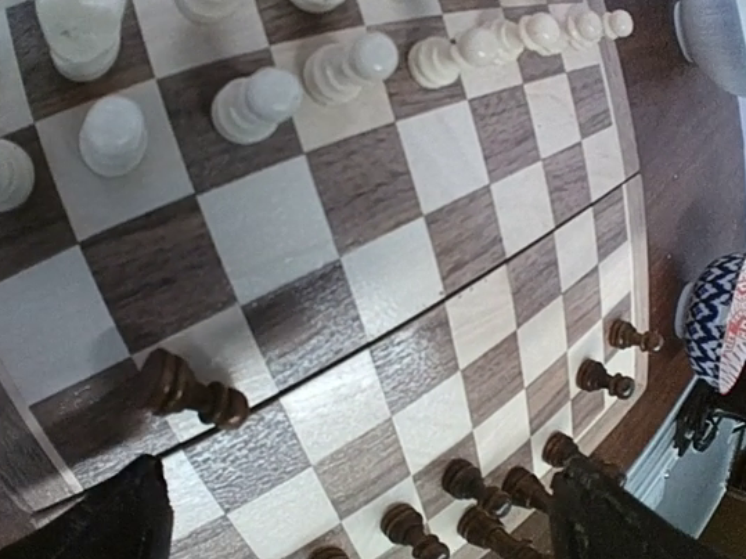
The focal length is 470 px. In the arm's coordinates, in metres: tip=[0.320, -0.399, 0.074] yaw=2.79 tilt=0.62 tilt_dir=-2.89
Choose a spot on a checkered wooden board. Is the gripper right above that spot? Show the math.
Checkered wooden board: at (420, 255)
Spot straight below the gripper: (292, 422)
Gap right in the picture ≈ 0.043 m
Gap up in the picture ≈ 0.046 m
Picture right, in the arm's axes = (cos(yaw), sin(yaw)) = (cos(2.79), sin(2.79)) = (-0.939, 0.344)
Picture up, in the arm's axes = (-sin(yaw), cos(yaw)) = (-0.344, -0.939)
Move = gap right × picture right + gap up × picture up = 0.043 × (-0.939, 0.344) + 0.046 × (-0.344, -0.939) = (-0.056, -0.028) m
New position = tip + move = (0.320, -0.399) + (-0.056, -0.028) = (0.264, -0.427) m
Length of the move = √((-0.056)² + (-0.028)²) = 0.063 m
Lined up (within 0.02 m)? 0.063 ≥ 0.02, so no
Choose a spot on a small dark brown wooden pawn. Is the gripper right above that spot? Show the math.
Small dark brown wooden pawn: at (462, 478)
Spot straight below the gripper: (292, 422)
Gap right in the picture ≈ 0.064 m
Gap up in the picture ≈ -0.039 m
Picture right, in the arm's axes = (cos(yaw), sin(yaw)) = (cos(2.79), sin(2.79)) = (-0.939, 0.344)
Picture up, in the arm's axes = (-sin(yaw), cos(yaw)) = (-0.344, -0.939)
Move = gap right × picture right + gap up × picture up = 0.064 × (-0.939, 0.344) + (-0.039) × (-0.344, -0.939) = (-0.047, 0.059) m
New position = tip + move = (0.320, -0.399) + (-0.047, 0.059) = (0.273, -0.340) m
Length of the move = √((-0.047)² + 0.059²) = 0.075 m
Lined up (within 0.02 m)? 0.075 ≥ 0.02, so no
